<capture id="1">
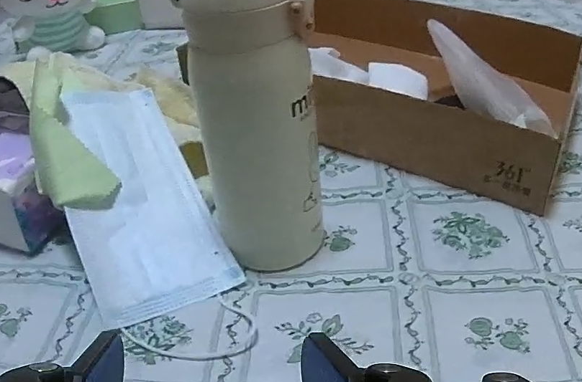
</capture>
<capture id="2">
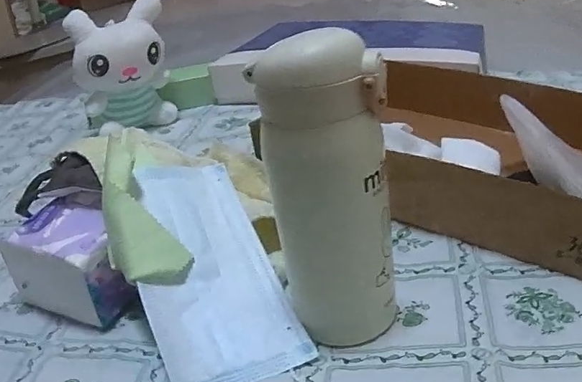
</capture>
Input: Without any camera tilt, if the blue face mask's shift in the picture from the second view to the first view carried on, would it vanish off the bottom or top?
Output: top
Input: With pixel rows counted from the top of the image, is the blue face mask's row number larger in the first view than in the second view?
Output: no
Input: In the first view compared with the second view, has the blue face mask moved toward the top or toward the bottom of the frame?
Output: toward the top
